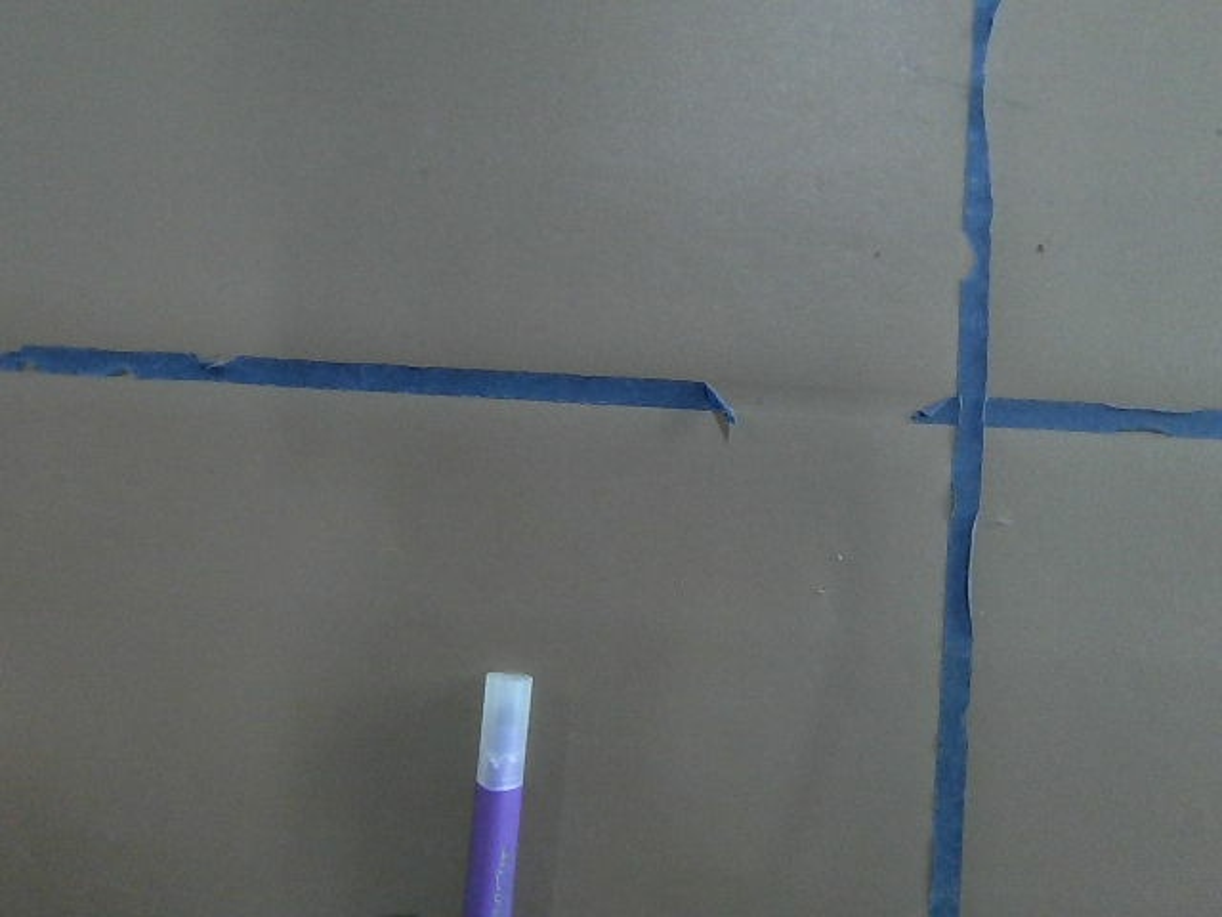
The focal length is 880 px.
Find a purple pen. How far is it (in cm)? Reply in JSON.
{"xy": [506, 688], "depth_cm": 29.5}
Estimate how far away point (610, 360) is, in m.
0.31
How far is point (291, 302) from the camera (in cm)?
31.7
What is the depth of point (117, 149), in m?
0.32
